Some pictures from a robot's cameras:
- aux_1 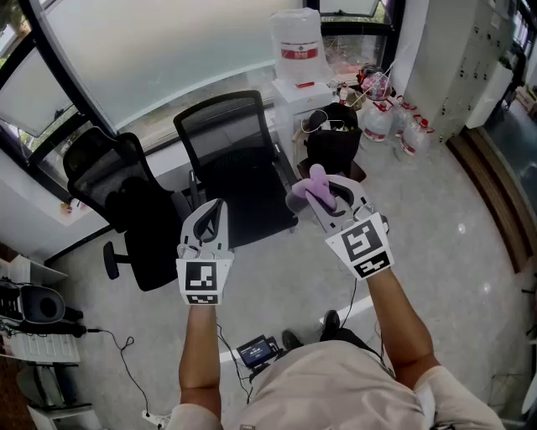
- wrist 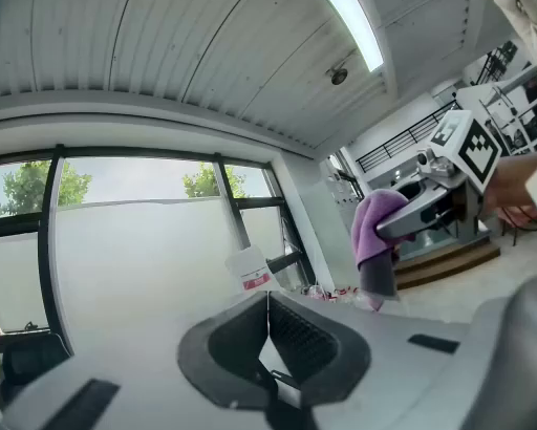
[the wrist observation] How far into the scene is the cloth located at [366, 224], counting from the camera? 19 centimeters
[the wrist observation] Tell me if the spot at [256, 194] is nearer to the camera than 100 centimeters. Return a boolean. false
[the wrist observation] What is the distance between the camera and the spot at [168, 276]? 114 centimeters
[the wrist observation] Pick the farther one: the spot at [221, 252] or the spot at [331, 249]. the spot at [331, 249]
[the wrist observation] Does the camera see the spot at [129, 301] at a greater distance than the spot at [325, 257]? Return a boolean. false
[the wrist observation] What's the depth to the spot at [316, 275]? 214 centimeters
